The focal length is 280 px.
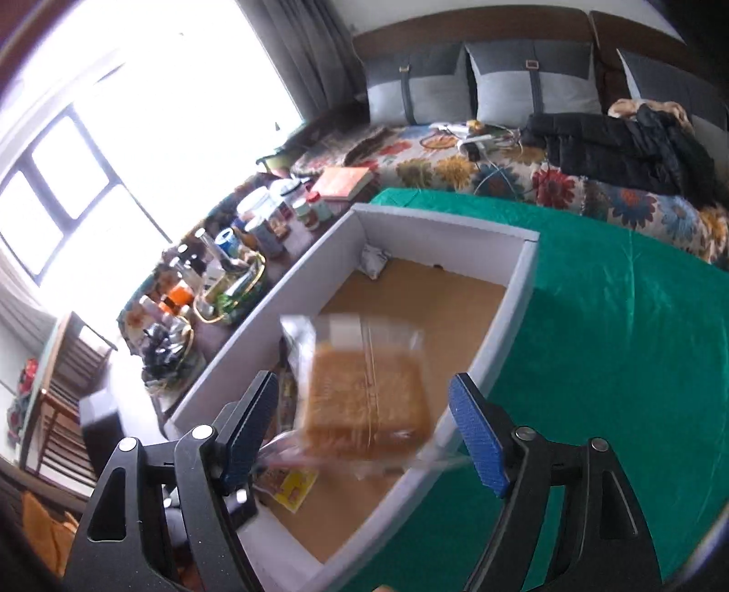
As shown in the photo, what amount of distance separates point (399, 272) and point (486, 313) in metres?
0.168

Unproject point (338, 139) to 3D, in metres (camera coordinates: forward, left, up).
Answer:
(1.253, 0.110, 0.822)

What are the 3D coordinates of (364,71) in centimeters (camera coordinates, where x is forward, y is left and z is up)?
(114.2, -2.1, 124.4)

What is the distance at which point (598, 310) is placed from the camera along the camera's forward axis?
0.949 ft

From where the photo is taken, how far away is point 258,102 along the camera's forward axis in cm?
152.7

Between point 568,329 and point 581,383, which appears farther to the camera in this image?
point 568,329

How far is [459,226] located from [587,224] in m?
0.287

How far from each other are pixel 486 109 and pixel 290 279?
40.74 inches

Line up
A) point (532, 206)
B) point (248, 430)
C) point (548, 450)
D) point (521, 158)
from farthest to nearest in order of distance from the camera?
point (521, 158) > point (532, 206) > point (248, 430) > point (548, 450)

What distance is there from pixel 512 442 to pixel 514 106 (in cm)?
114.8

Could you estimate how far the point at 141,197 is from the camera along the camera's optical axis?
70.81 inches

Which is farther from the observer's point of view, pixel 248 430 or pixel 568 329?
pixel 568 329

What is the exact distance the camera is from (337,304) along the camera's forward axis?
480 mm

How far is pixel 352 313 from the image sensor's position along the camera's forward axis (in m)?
0.455

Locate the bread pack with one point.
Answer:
(364, 396)

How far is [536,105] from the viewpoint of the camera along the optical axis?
67.8 centimetres

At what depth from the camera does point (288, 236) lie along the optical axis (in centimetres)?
83.6

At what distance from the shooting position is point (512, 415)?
10.67 inches
